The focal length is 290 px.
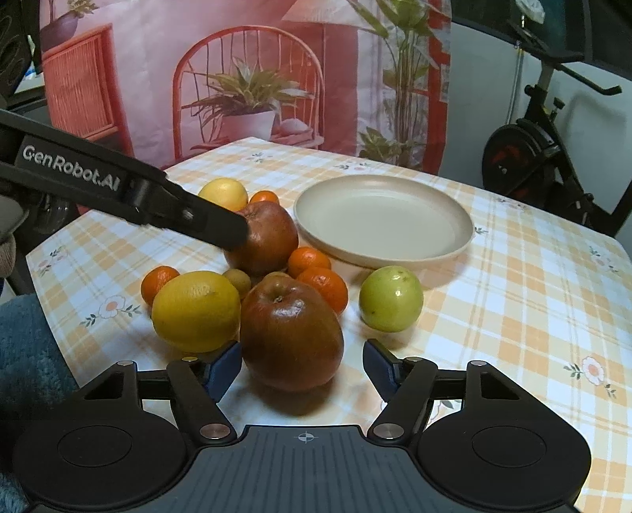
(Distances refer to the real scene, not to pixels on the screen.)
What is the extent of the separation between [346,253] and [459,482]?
0.21 m

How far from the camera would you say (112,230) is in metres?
0.35

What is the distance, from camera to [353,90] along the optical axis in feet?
2.43

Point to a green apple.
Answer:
[390,297]

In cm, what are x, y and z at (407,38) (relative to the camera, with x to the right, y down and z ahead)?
(33.0, -74.8, 65.7)

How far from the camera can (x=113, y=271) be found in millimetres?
282

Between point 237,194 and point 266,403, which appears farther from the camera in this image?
point 237,194

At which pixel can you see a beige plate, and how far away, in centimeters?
[383,219], 32.4 centimeters

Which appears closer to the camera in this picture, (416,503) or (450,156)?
(416,503)

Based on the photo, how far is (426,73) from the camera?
75.2 cm

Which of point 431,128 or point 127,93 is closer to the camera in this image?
point 127,93

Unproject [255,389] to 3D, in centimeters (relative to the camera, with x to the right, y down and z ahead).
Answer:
(-3.0, 7.3, 17.8)

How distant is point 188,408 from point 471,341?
203mm

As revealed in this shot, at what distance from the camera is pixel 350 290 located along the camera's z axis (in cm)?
24.6

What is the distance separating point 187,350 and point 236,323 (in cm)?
3.9

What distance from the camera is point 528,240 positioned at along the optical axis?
0.30 m

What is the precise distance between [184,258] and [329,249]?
0.496 ft

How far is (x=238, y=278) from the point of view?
0.23 m

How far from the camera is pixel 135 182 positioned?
80 millimetres
